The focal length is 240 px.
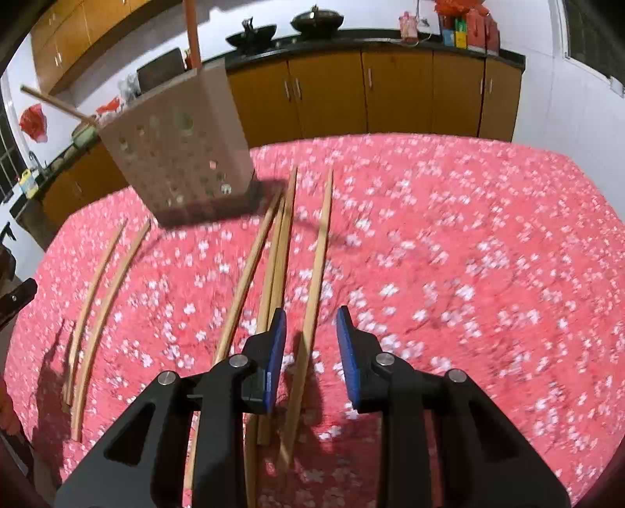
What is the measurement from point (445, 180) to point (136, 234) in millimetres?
370

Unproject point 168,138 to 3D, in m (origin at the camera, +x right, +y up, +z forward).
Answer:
(-0.119, 0.096, 0.157)

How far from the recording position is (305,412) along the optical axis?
0.11 m

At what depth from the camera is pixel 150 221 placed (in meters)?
0.26

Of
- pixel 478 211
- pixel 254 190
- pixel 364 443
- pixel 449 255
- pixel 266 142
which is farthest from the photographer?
pixel 266 142

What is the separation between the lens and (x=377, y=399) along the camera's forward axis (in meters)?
0.06

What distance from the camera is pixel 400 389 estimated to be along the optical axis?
0.204ft

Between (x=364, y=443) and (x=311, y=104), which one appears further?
(x=311, y=104)

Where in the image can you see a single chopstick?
(322,235)

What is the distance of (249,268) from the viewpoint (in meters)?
0.18

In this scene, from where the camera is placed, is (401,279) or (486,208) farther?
(486,208)

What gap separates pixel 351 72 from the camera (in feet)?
3.17

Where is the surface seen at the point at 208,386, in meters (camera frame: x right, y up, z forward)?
(-0.032, -0.041, 0.062)

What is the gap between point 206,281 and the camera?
180mm

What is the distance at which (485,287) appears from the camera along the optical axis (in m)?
0.14

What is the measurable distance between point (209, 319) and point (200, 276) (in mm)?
43

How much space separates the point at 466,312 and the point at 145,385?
229 mm

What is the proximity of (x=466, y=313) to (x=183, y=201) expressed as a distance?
0.857ft

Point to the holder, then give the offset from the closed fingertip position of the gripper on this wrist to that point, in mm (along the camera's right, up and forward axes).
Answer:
[176, 156], offset (-119, 121, 45)
